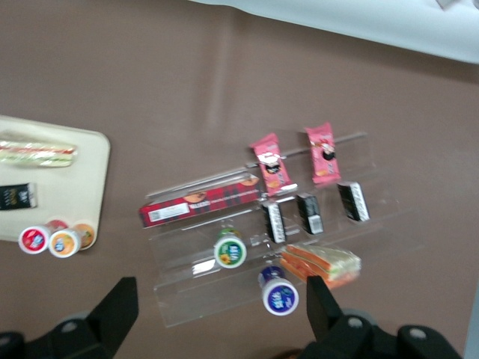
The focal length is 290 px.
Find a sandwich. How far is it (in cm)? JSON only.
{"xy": [37, 153], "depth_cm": 62.8}
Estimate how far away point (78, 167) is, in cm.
63.7
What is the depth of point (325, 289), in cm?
12.1
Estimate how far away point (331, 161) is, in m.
0.617
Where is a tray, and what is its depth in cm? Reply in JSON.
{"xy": [86, 160], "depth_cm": 63.7}
